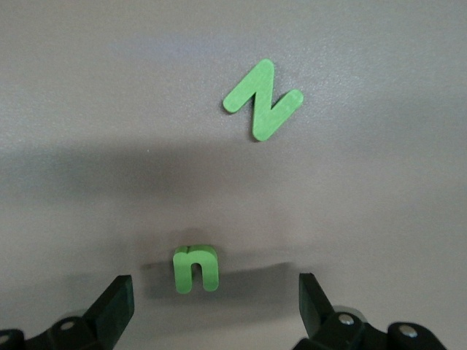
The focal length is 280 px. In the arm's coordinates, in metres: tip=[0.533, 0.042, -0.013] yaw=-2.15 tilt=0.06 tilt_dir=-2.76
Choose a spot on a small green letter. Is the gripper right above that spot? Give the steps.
Small green letter: at (203, 255)
Where the gripper would land: (216, 278)
Gap right in the image ~ -0.006 m
Gap up in the image ~ 0.020 m
Image right, in the arm's axes = (cos(yaw), sin(yaw)) = (cos(-2.15), sin(-2.15)) = (-0.547, -0.837)
Image up, in the arm's axes = (-sin(yaw), cos(yaw)) = (0.837, -0.547)
Move = gap right * image right + gap up * image up = -0.006 * (-0.547, -0.837) + 0.020 * (0.837, -0.547) = (0.020, -0.006) m
New position = tip + move = (0.533, 0.042) + (0.020, -0.006) = (0.553, 0.036) m
Distance to move = sqrt(0.020**2 + (-0.006)**2) = 0.021 m
Lined up (within 0.02 m)? 0.021 >= 0.02, so no
